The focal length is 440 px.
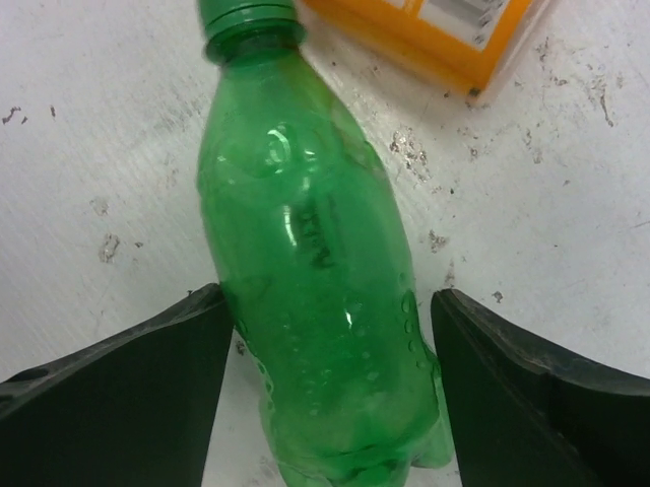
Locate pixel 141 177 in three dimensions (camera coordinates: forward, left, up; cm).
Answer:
(17.2, 7.1, 2.6)

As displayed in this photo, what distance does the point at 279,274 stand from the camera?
0.383 ft

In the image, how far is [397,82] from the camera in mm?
166

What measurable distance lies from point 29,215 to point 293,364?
5.01 inches

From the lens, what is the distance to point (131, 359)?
0.085 m

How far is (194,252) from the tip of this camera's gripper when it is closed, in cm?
6.0

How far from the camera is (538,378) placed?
0.240 ft

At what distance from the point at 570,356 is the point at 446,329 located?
0.157ft

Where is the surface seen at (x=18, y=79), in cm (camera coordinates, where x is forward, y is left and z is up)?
(17.1, 11.7, 6.3)

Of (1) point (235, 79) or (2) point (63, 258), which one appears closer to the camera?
(1) point (235, 79)

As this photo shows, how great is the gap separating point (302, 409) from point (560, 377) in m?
0.072

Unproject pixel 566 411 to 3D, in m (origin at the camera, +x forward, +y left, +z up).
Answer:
(0.064, -0.036, -0.025)

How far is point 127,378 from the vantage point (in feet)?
0.259

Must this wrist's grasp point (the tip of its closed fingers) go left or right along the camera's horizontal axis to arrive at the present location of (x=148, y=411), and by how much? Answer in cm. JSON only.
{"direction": "left", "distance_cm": 3.7}

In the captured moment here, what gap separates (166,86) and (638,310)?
0.205m

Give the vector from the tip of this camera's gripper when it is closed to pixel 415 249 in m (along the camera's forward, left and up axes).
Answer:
(0.022, -0.033, 0.016)

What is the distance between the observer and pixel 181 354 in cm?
10.5

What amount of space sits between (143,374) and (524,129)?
0.505 feet

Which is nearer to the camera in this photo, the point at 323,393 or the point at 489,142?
the point at 323,393

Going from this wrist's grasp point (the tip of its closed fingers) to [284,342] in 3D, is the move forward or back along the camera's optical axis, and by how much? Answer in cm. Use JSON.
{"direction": "back", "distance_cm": 2.9}

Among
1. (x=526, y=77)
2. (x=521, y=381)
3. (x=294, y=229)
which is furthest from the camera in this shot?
(x=526, y=77)

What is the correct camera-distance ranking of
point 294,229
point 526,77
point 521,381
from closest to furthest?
point 521,381 → point 294,229 → point 526,77

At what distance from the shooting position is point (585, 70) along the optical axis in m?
0.163

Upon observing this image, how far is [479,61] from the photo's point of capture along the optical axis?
0.355 ft

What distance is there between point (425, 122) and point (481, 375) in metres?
0.101

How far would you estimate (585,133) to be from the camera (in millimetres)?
165

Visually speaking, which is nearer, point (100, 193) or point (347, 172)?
point (347, 172)
